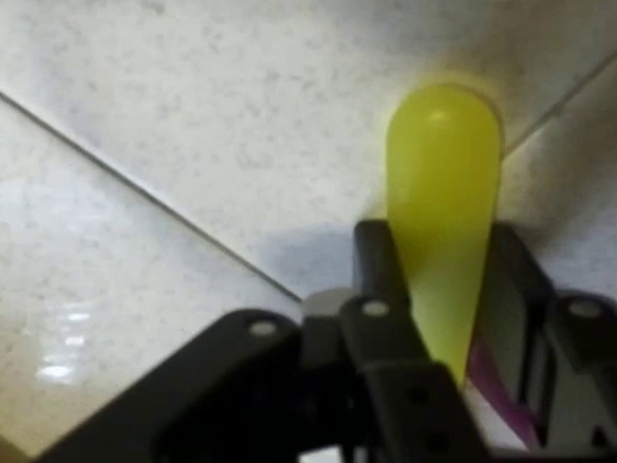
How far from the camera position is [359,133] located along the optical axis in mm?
152

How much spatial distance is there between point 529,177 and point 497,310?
0.028m

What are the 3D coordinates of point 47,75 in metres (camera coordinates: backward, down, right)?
(-0.142, -0.029, -0.049)

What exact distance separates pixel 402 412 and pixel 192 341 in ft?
0.120

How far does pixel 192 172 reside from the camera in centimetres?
15.5

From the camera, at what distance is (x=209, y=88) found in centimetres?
14.5

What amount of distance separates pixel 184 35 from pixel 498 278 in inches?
2.98

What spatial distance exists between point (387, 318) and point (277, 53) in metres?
0.053

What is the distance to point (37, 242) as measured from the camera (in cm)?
16.1

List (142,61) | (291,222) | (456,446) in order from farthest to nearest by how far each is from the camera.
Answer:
(291,222) → (142,61) → (456,446)

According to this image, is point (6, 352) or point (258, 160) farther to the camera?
point (6, 352)

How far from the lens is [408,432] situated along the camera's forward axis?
0.091 metres

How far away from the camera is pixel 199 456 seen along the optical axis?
10.0cm

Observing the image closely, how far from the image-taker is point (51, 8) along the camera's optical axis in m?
0.136

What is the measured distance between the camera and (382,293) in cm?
13.5

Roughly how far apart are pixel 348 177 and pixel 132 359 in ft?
0.221

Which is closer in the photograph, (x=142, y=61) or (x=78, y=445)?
(x=78, y=445)

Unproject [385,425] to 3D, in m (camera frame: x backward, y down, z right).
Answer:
(-0.092, 0.023, 0.009)

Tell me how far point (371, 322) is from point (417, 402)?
28 millimetres

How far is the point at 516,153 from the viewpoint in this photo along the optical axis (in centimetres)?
15.7

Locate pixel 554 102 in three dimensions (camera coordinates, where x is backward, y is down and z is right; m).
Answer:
(-0.151, -0.025, 0.048)

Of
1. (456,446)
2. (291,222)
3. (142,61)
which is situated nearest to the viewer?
(456,446)
